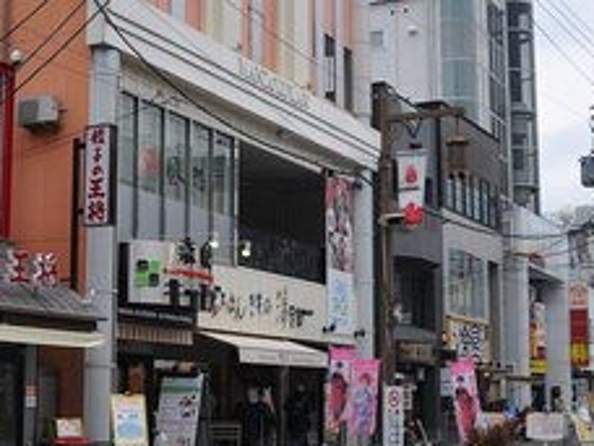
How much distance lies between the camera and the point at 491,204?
5510 cm

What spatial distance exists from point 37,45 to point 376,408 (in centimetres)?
1247

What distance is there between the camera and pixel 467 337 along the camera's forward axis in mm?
49332

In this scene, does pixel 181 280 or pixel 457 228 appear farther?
pixel 457 228

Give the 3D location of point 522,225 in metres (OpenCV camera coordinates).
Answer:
(10.63, 0.12, 59.21)

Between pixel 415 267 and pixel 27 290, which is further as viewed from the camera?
pixel 415 267

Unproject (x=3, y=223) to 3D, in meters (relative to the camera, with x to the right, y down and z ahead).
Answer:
(-6.01, 0.00, 25.03)

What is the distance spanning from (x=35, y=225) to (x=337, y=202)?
40.7 feet

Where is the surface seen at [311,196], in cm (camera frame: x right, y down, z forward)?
(44, -82, 3887)

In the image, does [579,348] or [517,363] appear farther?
[579,348]

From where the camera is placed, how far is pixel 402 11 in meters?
65.3

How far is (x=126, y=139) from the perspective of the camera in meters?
26.7

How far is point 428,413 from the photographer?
45.5 meters

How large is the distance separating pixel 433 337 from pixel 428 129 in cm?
854

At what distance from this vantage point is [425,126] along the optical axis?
48.0 metres

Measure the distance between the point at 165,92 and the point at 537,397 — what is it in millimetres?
38675

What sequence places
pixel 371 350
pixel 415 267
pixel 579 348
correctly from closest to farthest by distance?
pixel 371 350
pixel 415 267
pixel 579 348

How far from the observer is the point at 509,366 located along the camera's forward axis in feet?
184

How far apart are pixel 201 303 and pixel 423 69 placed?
3853 centimetres

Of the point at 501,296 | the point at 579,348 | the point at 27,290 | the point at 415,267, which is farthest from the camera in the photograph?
the point at 579,348

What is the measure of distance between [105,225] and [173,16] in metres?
6.24

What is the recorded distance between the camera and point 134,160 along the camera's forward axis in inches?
1058

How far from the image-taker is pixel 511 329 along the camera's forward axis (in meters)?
56.4
